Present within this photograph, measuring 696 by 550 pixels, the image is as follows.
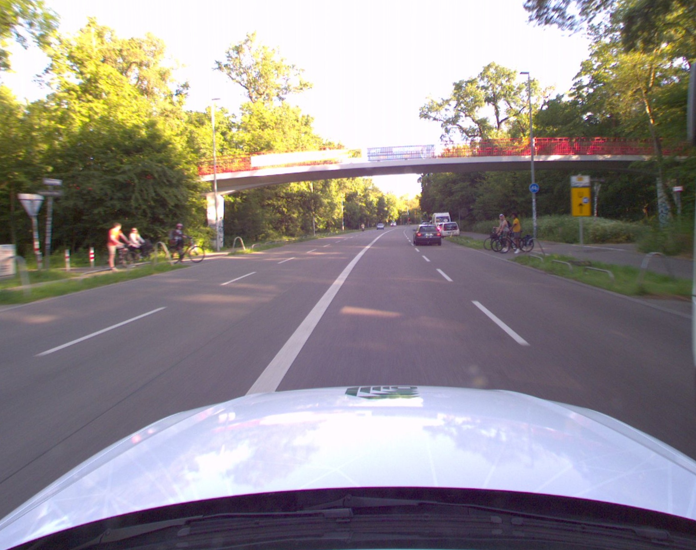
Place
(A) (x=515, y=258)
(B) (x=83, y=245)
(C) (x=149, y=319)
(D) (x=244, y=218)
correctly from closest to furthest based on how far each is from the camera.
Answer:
(C) (x=149, y=319) → (A) (x=515, y=258) → (B) (x=83, y=245) → (D) (x=244, y=218)

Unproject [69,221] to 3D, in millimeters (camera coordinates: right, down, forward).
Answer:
(-14767, -2970, 24500)

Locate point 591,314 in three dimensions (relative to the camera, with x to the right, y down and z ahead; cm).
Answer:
(395, 62, 696)

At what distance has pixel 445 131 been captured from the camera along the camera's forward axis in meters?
62.6

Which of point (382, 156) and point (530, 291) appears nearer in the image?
point (530, 291)

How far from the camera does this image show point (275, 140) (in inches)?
1662

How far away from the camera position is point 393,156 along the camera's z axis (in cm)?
3089

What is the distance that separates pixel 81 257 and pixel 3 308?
17124mm

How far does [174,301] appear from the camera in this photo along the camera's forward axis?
922 cm

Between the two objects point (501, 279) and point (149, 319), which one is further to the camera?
point (501, 279)

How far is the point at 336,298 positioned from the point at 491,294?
324 centimetres

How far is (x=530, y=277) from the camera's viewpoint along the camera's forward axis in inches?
457

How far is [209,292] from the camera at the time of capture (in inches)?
414

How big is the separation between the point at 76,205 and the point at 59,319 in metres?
19.0

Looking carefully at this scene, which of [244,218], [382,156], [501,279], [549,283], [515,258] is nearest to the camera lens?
[549,283]

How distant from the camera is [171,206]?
82.6ft

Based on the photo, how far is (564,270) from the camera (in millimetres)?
12235

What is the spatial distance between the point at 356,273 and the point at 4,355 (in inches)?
355

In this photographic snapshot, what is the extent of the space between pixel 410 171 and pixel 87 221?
2089 centimetres

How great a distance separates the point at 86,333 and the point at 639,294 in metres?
10.8

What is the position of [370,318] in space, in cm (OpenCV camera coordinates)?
(40, 65, 714)

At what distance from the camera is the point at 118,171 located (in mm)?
26656

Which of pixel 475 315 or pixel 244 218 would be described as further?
pixel 244 218
